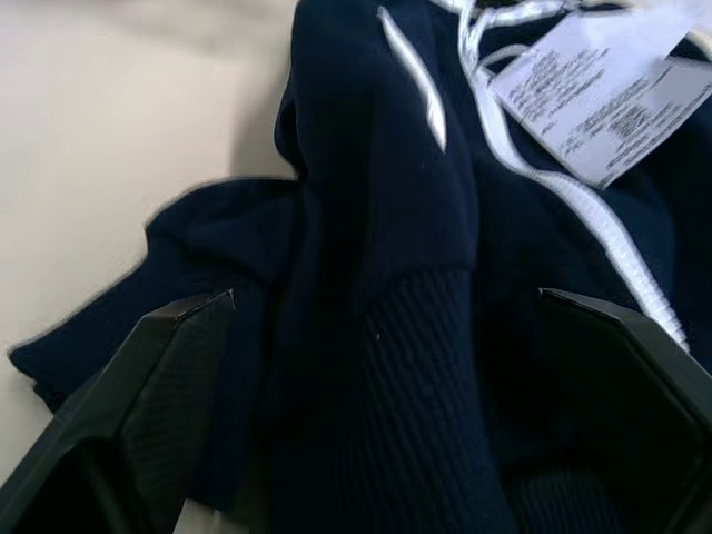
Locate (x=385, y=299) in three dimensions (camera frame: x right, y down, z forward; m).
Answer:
(0.007, 0.007, 0.085)

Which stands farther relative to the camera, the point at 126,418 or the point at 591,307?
the point at 591,307

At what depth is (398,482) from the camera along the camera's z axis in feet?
0.232

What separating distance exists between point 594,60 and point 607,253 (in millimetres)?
109

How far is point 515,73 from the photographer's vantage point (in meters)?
0.189

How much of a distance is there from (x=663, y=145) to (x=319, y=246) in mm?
142

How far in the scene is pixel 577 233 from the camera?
119mm

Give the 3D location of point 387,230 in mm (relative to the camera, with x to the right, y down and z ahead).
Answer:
(8, -8, 95)

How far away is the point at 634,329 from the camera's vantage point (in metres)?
0.072

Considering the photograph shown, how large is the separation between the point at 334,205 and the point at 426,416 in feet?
0.223

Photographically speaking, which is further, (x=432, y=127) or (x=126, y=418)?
(x=432, y=127)

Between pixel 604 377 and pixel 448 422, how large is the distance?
29mm

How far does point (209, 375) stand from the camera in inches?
3.41

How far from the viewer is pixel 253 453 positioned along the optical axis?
0.106 m

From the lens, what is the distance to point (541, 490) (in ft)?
0.294

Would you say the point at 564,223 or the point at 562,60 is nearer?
the point at 564,223

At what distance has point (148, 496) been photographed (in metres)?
0.062
